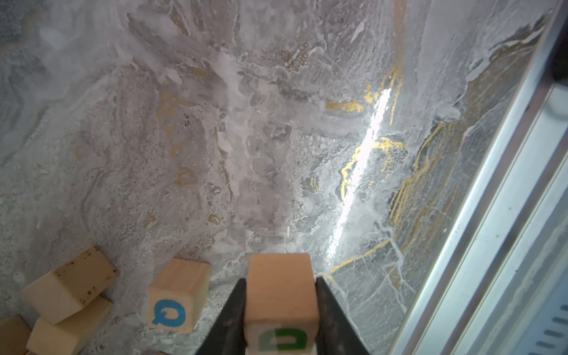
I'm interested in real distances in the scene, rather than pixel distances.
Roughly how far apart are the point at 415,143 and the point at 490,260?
105mm

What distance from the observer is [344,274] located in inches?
5.97

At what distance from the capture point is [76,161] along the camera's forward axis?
13.8 cm

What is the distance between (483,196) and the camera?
0.136 meters

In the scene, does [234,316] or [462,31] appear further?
[462,31]

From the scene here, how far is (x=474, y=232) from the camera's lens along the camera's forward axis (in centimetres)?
14.2

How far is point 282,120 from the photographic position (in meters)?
0.128

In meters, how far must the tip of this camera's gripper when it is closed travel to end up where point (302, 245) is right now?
0.054

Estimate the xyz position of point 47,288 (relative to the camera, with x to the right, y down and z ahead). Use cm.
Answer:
(-14.8, 6.7, 12.5)

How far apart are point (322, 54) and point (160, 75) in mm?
100

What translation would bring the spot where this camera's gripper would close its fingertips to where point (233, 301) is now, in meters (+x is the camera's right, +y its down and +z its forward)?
(-0.019, -0.004, -0.018)

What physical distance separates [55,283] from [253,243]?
0.406 ft

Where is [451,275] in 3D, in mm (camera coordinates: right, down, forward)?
(128, 71, 150)

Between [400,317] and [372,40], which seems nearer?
[372,40]

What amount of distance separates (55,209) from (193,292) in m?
0.122

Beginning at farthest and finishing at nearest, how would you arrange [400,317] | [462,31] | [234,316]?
[400,317], [462,31], [234,316]

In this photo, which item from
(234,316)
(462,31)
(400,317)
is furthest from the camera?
(400,317)

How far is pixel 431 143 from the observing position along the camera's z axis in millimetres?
128

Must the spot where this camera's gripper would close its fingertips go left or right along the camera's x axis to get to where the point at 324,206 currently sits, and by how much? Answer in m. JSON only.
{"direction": "right", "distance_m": 0.030}

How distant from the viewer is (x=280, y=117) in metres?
0.128

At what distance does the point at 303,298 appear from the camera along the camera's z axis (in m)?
0.080

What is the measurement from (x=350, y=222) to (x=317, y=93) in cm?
8.5

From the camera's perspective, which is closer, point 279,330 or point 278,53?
point 279,330

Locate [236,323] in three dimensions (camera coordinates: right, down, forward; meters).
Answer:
(-0.016, 0.049, 0.070)

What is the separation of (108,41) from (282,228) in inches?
6.16

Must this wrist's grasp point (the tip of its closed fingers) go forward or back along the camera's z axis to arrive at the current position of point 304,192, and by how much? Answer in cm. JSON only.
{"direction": "forward", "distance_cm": 4.3}

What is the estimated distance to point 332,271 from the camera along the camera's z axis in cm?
15.1
